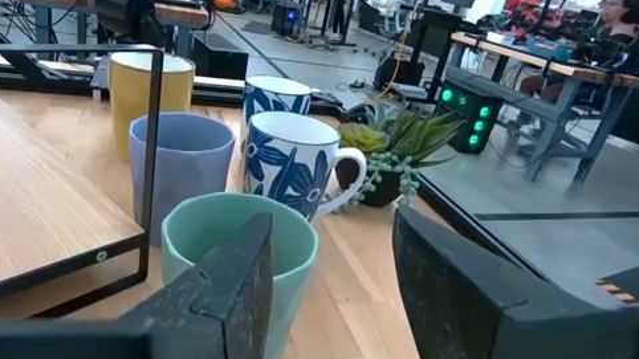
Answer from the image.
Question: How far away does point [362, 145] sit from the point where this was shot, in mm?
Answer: Close to 494 mm.

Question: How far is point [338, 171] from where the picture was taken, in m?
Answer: 0.516 m or so.

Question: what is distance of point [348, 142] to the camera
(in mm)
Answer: Somewhere near 503 mm.

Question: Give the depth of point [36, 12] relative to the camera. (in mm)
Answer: About 1748 mm.

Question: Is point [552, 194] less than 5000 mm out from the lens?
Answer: Yes

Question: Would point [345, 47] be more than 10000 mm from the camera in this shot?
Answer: No

